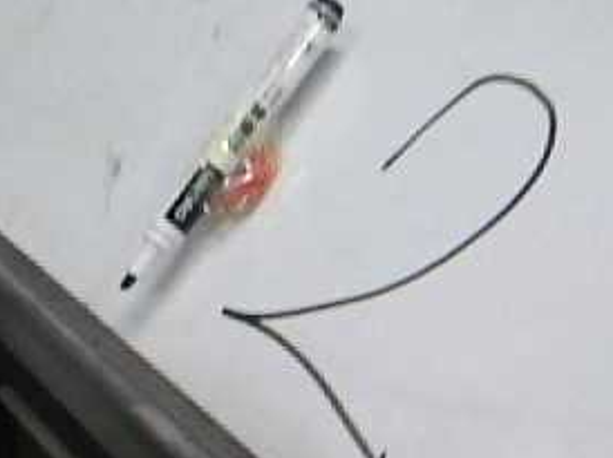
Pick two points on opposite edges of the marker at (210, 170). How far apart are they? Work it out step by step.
True size ≈ 13.9 cm
Endpoints: (124, 288), (336, 0)
Apparent size = √((336 - 124)² + (288 - 0)²) = 358 px
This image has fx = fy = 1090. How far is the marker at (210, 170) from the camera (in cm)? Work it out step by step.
Depth = focal length × true size / apparent size = 1090 × 13.9 / 358 = 42.3 cm
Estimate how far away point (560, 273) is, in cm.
34.1
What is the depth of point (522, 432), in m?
0.324
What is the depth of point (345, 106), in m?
0.428
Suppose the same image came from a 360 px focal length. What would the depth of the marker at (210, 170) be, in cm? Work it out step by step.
Depth = focal length × true size / apparent size = 360 × 13.9 / 358 = 14.0 cm
